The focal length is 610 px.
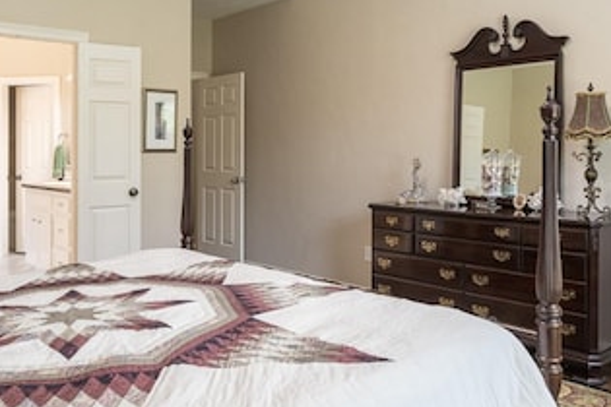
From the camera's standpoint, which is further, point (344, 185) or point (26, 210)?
point (26, 210)

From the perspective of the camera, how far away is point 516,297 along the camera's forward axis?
3512 mm

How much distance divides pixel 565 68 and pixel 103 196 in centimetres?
327

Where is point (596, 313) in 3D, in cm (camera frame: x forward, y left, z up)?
(323, -153, -57)

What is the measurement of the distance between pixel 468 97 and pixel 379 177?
3.41 ft

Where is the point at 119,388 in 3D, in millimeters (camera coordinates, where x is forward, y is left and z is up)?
(1295, 376, -370)

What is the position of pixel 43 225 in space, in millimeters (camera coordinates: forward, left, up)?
(6203, 2589, -198)

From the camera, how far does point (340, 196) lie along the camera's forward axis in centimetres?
529

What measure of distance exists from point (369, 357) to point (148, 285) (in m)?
0.99

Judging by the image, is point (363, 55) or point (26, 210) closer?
point (363, 55)

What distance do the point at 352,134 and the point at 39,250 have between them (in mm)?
3404

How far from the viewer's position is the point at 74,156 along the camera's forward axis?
14.2ft

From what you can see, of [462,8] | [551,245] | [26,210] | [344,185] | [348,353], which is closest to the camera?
[348,353]

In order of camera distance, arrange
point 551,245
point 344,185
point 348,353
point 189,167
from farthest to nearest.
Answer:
point 344,185, point 189,167, point 551,245, point 348,353

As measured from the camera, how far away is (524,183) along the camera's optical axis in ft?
12.9

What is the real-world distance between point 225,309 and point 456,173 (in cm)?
286

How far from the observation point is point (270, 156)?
6.01m

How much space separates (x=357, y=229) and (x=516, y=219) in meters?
1.87

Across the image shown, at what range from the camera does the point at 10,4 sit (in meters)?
4.04

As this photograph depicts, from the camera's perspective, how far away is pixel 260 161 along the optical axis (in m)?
6.13

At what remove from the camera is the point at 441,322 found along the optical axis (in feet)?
5.62

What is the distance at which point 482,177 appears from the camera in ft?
13.7

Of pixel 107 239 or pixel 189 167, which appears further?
pixel 107 239
